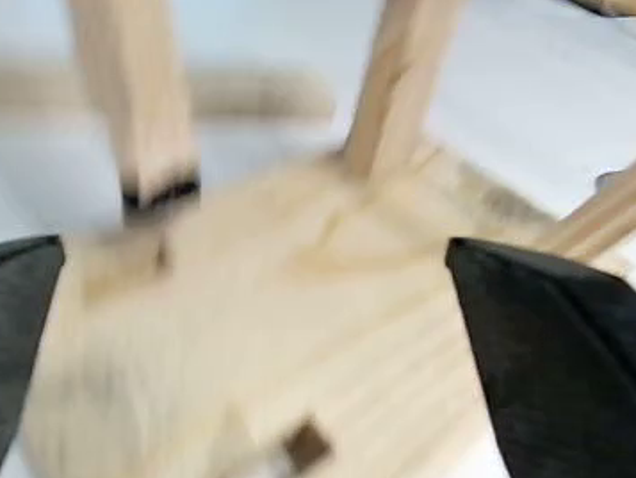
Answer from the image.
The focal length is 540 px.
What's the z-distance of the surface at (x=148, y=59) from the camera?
It's about 0.171 m away.
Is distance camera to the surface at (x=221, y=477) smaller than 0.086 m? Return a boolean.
false
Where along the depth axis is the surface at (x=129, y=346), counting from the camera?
Roughly 0.186 m from the viewpoint.
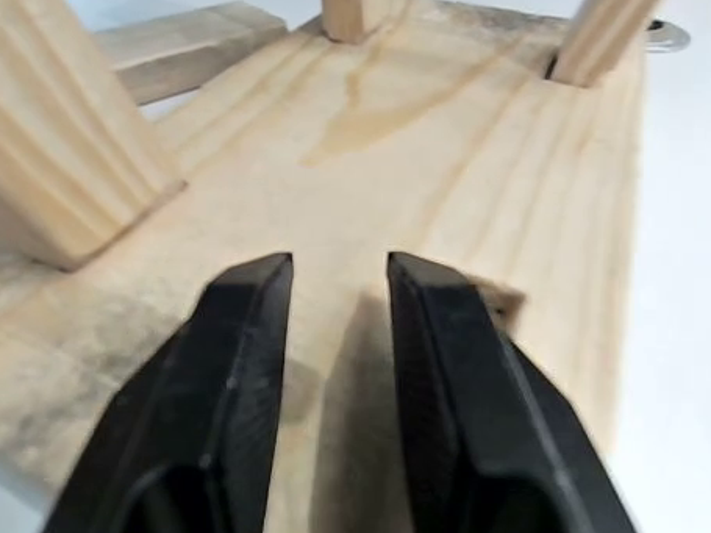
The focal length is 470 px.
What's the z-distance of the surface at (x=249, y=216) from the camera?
It's about 0.129 m away.
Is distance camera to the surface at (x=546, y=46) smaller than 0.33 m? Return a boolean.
true
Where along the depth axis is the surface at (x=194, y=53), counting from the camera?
Roughly 0.204 m from the viewpoint.
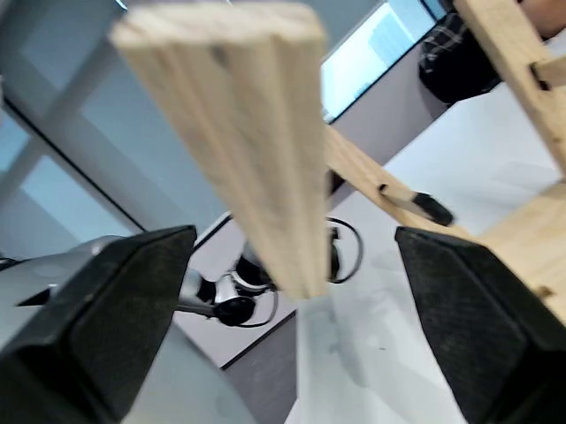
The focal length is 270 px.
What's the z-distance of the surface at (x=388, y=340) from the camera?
It's about 0.314 m away.
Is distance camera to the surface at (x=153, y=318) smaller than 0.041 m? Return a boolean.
false
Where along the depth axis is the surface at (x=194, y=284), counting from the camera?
Roughly 0.414 m from the viewpoint.
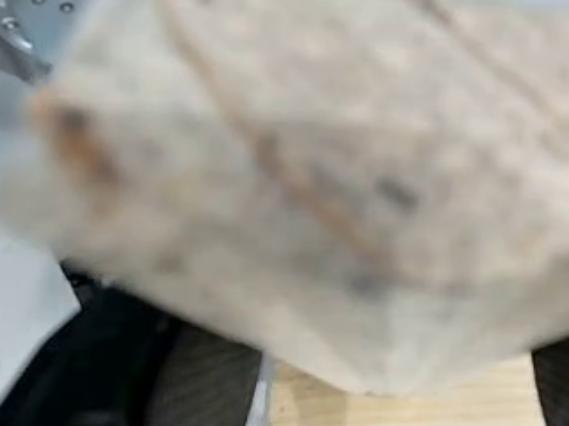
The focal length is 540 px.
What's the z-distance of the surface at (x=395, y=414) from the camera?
It's about 0.235 m away.
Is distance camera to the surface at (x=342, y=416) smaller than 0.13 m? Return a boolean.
false
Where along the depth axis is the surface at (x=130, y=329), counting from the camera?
Roughly 0.065 m from the viewpoint.
